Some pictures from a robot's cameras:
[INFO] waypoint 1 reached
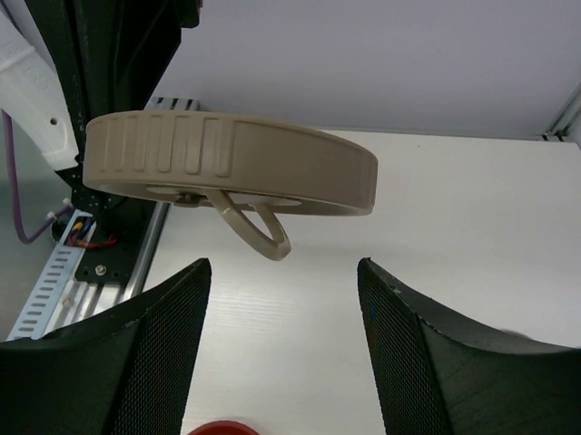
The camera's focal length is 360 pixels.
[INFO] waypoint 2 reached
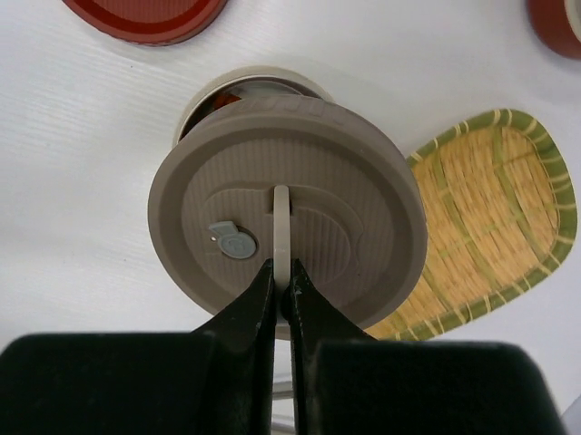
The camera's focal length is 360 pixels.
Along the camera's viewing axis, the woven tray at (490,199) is 11.5 in out.
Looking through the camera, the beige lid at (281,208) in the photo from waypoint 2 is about 5.1 in away.
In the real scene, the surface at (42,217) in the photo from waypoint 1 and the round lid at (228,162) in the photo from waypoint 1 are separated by 21.9 in, point to point.
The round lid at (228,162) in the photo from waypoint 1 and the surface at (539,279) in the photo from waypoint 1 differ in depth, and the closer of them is the round lid at (228,162) in the photo from waypoint 1.
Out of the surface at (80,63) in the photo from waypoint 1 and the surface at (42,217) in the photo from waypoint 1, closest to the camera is the surface at (80,63) in the photo from waypoint 1.
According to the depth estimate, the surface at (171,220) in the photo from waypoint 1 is 20.7 in from the camera.
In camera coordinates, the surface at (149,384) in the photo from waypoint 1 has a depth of 3.4 in.
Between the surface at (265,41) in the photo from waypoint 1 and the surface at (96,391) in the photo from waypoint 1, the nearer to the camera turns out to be the surface at (96,391) in the photo from waypoint 1.
